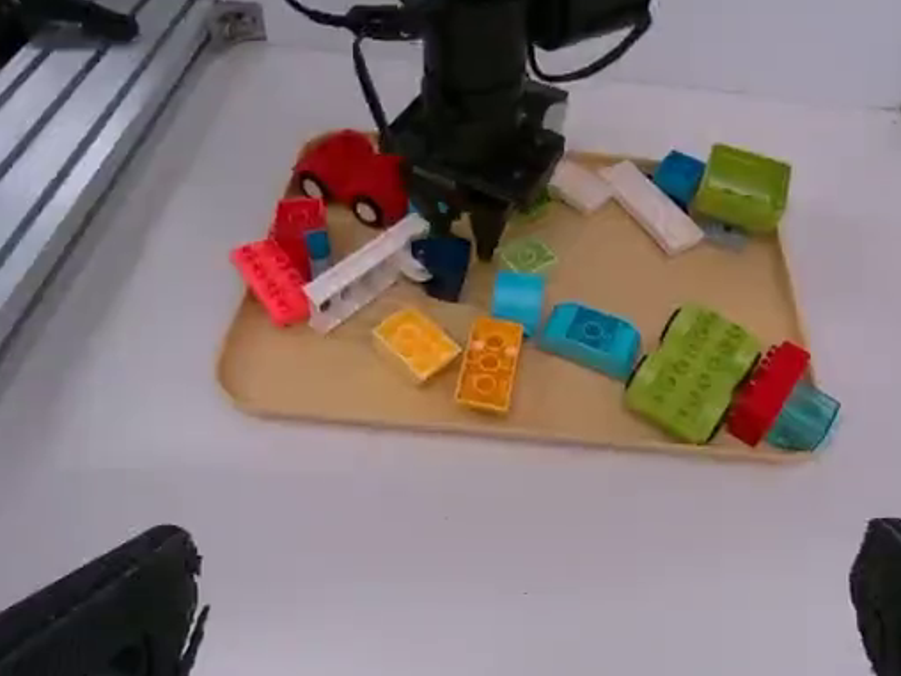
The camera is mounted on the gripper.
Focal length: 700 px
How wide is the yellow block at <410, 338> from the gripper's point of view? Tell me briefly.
roughly 3.3 cm
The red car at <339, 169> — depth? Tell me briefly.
The depth is 51.3 cm.
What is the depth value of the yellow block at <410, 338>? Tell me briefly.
Estimated at 43.3 cm.
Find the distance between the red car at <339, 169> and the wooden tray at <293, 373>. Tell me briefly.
Close to 16.4 cm.
